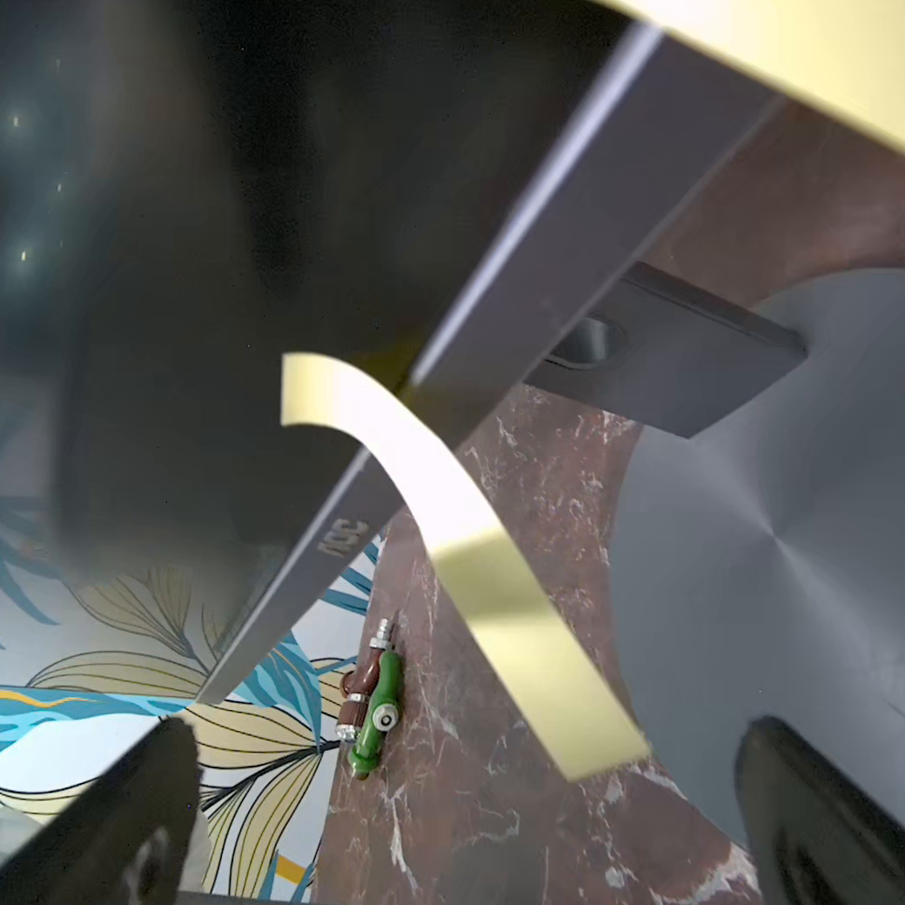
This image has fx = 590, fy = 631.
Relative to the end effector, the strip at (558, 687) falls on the right.
